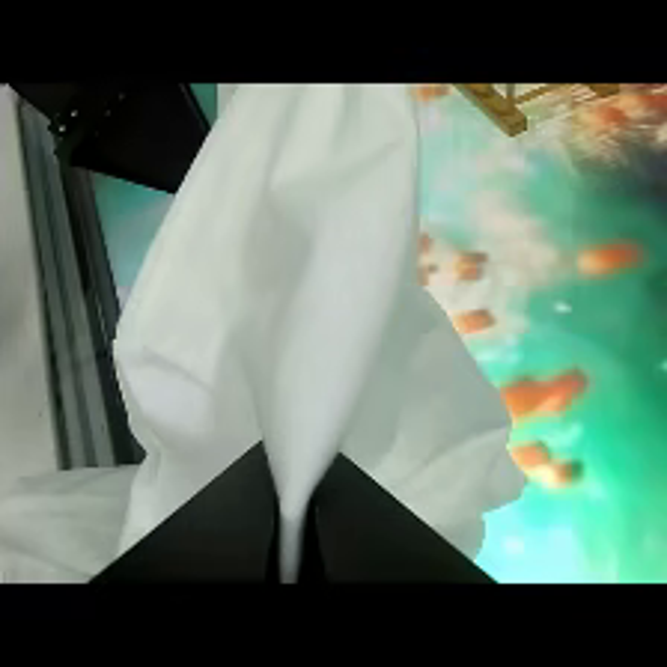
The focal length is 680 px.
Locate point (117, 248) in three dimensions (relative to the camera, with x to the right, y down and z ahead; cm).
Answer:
(-18.6, -13.2, 74.0)

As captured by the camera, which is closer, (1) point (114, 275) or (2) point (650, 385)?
(2) point (650, 385)

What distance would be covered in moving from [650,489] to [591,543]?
5.5cm

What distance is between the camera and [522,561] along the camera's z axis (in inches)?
16.79

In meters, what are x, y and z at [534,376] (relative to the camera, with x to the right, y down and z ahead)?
(0.183, 0.005, 0.511)

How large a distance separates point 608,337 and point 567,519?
158mm

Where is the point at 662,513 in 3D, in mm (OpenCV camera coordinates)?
(232, 89, 426)

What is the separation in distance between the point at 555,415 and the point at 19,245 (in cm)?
59.8

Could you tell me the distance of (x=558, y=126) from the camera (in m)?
0.69

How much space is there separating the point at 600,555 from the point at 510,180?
0.38 m

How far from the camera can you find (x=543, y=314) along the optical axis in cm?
54.6

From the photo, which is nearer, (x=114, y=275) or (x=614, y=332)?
(x=614, y=332)

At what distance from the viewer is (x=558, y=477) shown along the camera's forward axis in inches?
17.96

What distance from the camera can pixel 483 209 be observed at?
2.088 feet

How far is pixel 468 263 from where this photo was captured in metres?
0.60

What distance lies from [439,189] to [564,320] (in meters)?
0.21

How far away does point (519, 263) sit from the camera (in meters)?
0.58

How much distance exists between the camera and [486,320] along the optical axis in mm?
556

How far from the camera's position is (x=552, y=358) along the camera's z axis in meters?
0.52

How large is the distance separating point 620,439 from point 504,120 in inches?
15.86
